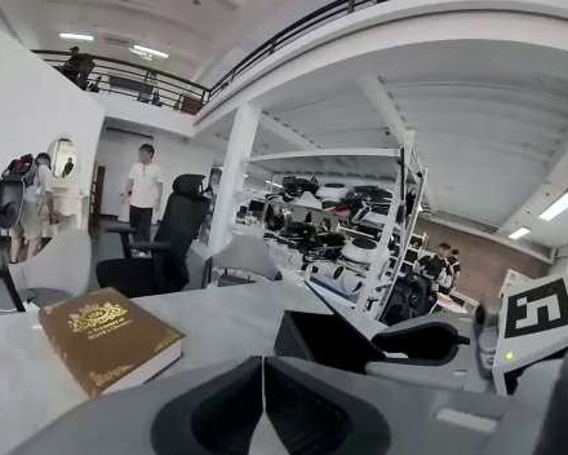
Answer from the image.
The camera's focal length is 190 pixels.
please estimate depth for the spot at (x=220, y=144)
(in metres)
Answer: 4.82 meters
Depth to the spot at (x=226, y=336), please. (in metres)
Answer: 0.35 meters
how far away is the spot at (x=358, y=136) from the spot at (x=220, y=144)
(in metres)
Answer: 3.34 meters
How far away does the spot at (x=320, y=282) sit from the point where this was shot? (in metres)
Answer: 2.21 meters
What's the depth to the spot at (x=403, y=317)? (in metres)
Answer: 1.03 meters
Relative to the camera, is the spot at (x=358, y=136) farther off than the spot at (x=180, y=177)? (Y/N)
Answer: Y
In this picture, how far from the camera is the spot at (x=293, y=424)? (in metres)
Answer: 0.06 meters
